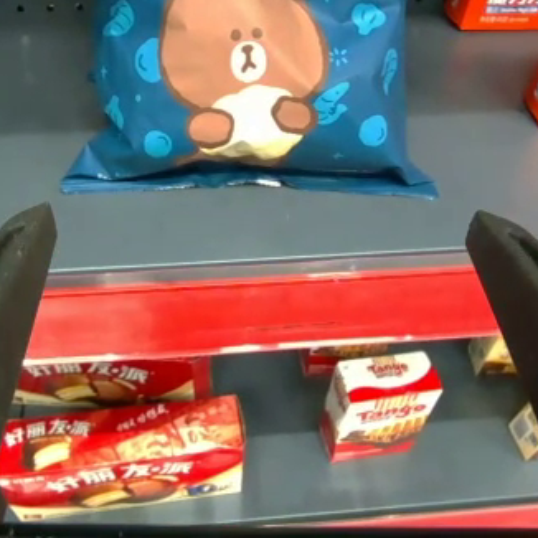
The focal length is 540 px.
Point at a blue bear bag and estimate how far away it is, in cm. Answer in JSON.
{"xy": [250, 32], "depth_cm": 24.8}
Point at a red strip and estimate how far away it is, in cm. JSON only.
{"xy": [217, 316], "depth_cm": 26.6}
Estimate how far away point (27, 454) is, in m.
0.49
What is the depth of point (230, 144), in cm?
26.8
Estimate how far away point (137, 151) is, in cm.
27.4
